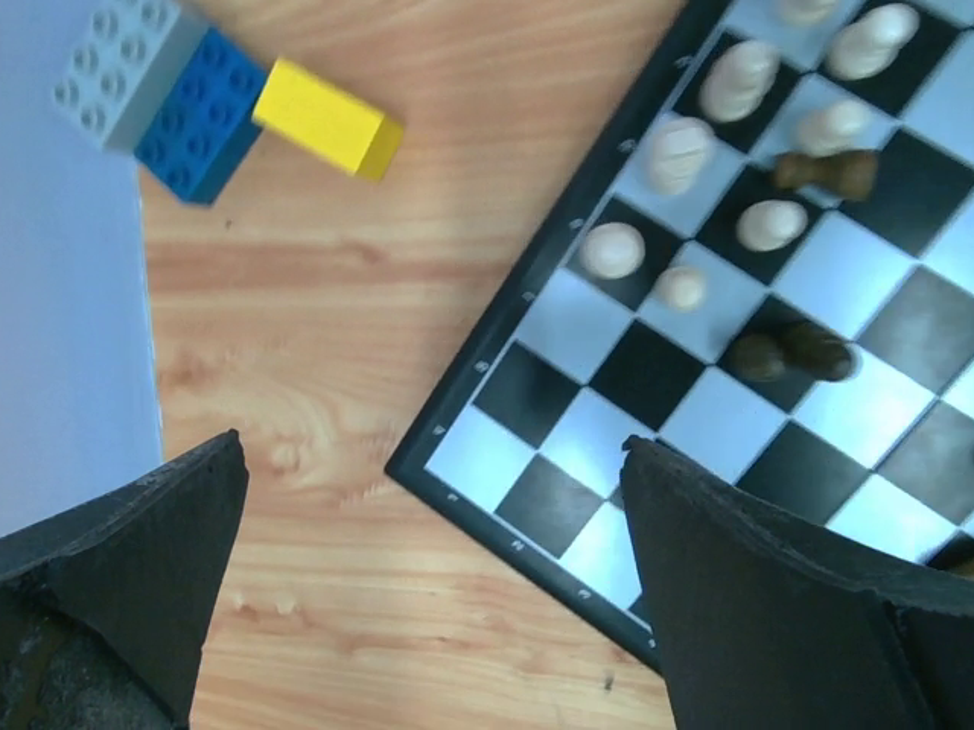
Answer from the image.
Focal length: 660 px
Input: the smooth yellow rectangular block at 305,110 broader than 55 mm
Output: No.
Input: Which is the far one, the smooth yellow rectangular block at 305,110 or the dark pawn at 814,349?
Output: The smooth yellow rectangular block.
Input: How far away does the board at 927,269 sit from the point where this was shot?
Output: About 21.0 cm.
